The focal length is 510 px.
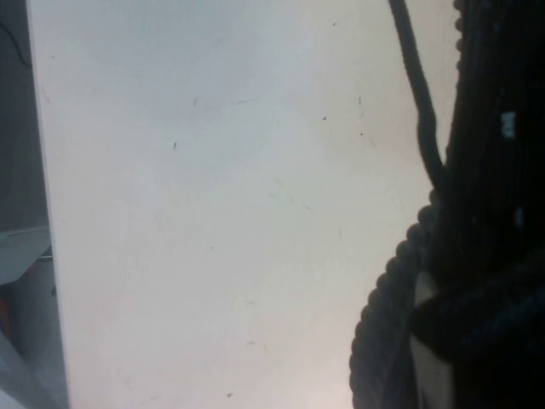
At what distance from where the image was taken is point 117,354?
293 mm

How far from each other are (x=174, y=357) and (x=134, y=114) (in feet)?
0.460

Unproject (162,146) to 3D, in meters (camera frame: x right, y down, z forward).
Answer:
(-0.057, -0.036, 0.284)

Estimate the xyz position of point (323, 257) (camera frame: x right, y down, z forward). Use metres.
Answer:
(0.035, 0.029, 0.310)

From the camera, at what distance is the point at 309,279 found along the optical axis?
310 millimetres

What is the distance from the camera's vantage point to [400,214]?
1.040ft

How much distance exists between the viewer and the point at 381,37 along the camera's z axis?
30.3 cm

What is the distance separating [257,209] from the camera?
29.9 centimetres

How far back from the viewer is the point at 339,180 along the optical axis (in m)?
0.307

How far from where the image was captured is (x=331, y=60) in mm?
298

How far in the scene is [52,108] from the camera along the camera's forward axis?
10.67 inches

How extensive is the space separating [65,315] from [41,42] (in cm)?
14.6

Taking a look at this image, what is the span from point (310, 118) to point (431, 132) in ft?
0.253

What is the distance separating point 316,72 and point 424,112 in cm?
7.2

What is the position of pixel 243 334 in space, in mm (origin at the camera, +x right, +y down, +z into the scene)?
(-13, 74, 306)

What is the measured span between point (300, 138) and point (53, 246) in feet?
0.493

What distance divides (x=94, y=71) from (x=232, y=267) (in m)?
0.131

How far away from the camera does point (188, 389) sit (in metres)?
0.303
